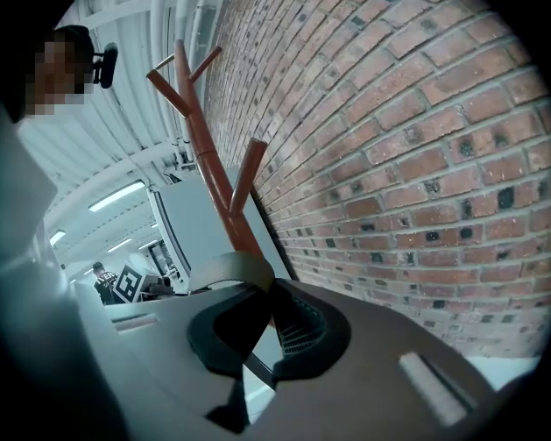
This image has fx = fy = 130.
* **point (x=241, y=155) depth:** 32.3 in
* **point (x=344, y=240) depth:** 17.1 in
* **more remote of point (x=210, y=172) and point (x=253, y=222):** Point (x=253, y=222)
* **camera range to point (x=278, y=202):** 27.5 in
